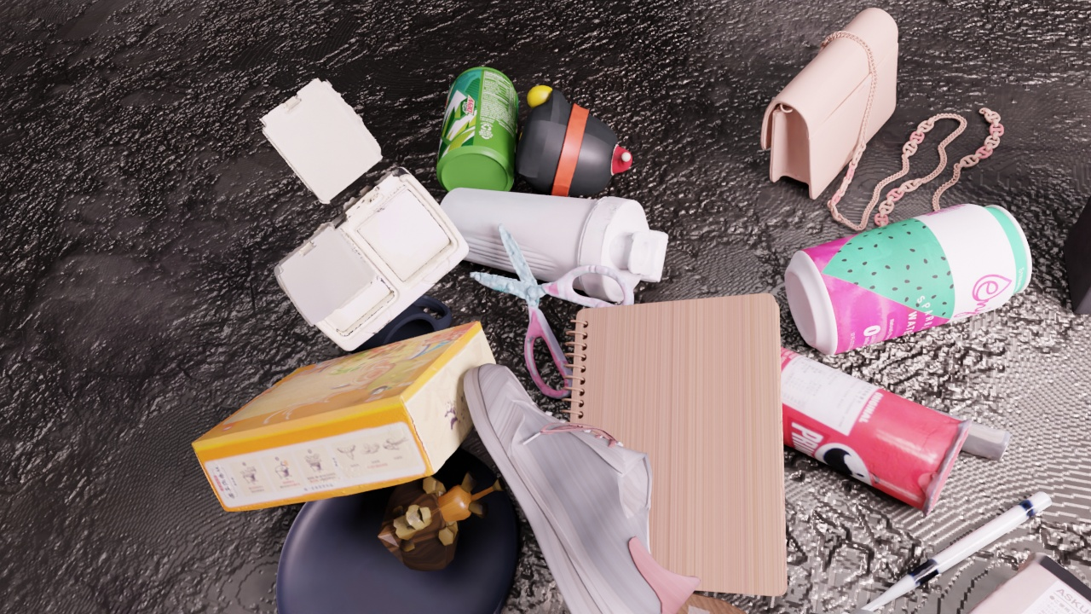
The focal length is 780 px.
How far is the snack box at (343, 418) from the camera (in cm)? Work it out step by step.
Edge pixels: (192, 445), (494, 362)
Physical size ≈ 25.0 cm
Size in pixels = sqrt((494 - 192)^2 + (445 - 362)^2) = 313 px
Depth = focal length * physical size / size in pixels = 780 * 25.0 / 313 = 62.3 cm
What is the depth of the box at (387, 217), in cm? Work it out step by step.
Edge pixels: (260, 120), (417, 300)
Physical size ≈ 18.4 cm
Size in pixels = sqrt((417 - 260)^2 + (300 - 120)^2) = 239 px
Depth = focal length * physical size / size in pixels = 780 * 18.4 / 239 = 60.1 cm
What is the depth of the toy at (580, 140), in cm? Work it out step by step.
Edge pixels: (515, 159), (632, 159)
Physical size ≈ 12.1 cm
Size in pixels = 632 - 515 = 117 px
Depth = focal length * physical size / size in pixels = 780 * 12.1 / 117 = 80.7 cm
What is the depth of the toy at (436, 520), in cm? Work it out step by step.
Edge pixels: (469, 473), (403, 563)
Physical size ≈ 8.4 cm
Size in pixels = sqrt((469 - 403)^2 + (563 - 473)^2) = 112 px
Depth = focal length * physical size / size in pixels = 780 * 8.4 / 112 = 58.5 cm
